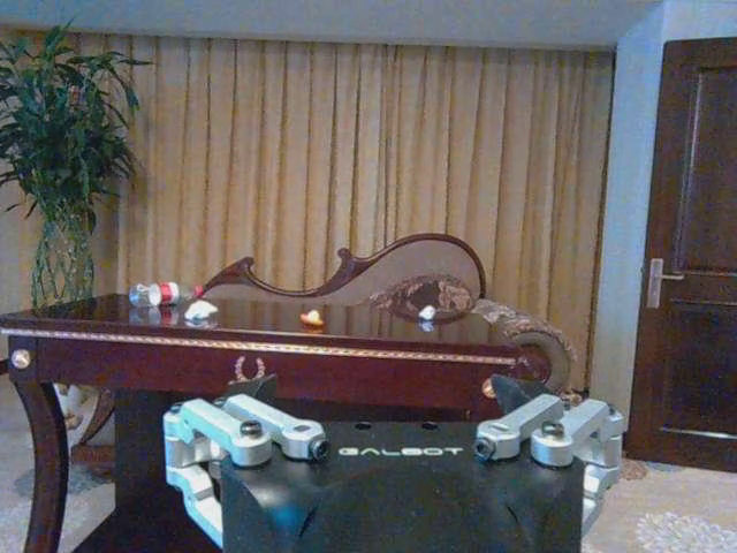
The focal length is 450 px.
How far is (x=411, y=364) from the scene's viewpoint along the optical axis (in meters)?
1.001

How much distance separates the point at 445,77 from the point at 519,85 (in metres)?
0.510

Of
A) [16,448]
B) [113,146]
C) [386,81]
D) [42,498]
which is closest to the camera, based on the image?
[42,498]

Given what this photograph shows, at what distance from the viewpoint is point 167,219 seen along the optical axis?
10.350 ft

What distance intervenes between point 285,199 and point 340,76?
91.2 cm

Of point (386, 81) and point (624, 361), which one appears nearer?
point (624, 361)

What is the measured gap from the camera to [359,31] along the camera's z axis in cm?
277.0

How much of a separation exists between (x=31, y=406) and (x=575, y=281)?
10.081ft

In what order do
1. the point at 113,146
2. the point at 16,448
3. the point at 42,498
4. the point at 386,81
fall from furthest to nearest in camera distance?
the point at 386,81
the point at 113,146
the point at 16,448
the point at 42,498

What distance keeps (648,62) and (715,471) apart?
6.713 feet

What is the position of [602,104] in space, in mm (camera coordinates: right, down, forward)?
(1617, -1193, 3036)

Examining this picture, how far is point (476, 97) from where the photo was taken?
10.020 ft

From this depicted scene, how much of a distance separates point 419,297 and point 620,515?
4.056ft

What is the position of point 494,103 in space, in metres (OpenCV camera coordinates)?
(0.884, -1.203, 3.054)

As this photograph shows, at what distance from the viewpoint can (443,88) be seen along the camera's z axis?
3058 millimetres

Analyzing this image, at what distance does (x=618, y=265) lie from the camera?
2.492 m

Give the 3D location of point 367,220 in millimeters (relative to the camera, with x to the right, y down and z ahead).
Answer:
(23, -402, 3070)

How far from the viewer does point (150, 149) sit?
122.81 inches

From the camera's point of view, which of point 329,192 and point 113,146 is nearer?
point 113,146

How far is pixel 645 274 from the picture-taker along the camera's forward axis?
7.251 feet

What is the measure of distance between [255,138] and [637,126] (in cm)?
232.0

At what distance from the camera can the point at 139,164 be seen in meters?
3.127
